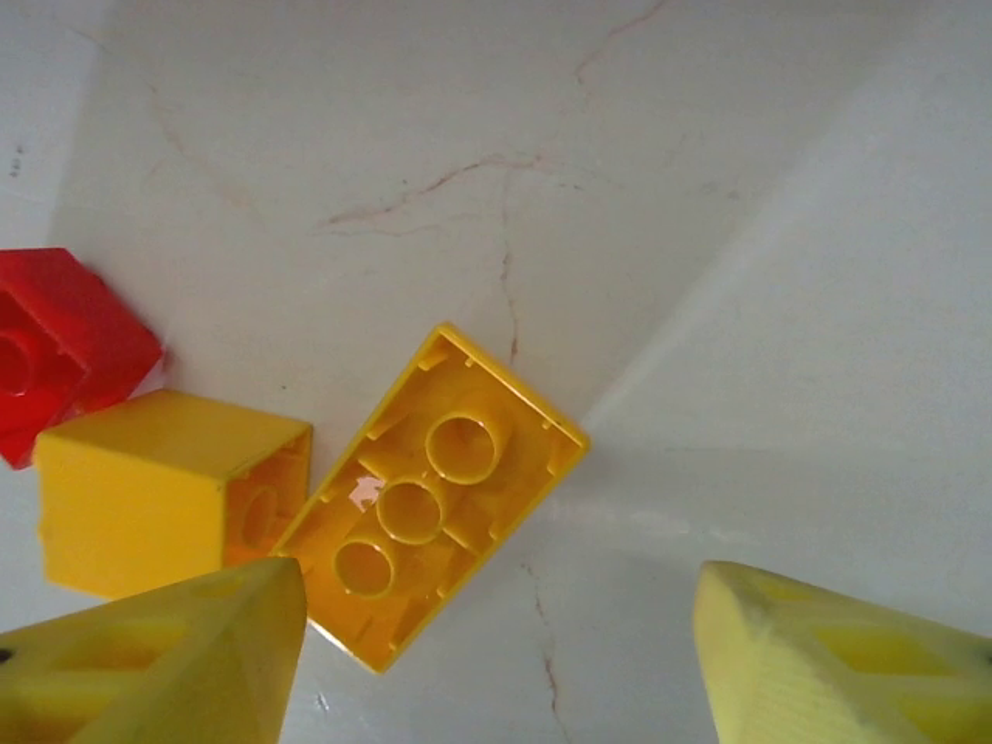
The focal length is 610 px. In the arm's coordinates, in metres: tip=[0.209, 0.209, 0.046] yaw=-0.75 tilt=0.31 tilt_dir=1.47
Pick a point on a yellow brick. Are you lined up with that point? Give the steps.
Yellow brick: pixel (434, 496)
Where the gripper would land: (518, 541)
Offset right in the image ≈ -0.015 m
Offset up in the image ≈ 0.008 m
Image right, in the arm's axes = (cos(yaw), sin(yaw)) = (cos(-0.75), sin(-0.75)) = (0.732, -0.682)
Image up, in the arm's axes = (-sin(yaw), cos(yaw)) = (0.682, 0.732)
Move = offset right × image right + offset up × image up = -0.015 × (0.732, -0.682) + 0.008 × (0.682, 0.732) = (-0.006, 0.016) m
New position = tip + move = (0.209, 0.209) + (-0.006, 0.016) = (0.203, 0.225) m
Length of the move = √((-0.006)² + 0.016²) = 0.017 m
Lined up (within 0.02 m)? 0.017 < 0.02, so yes
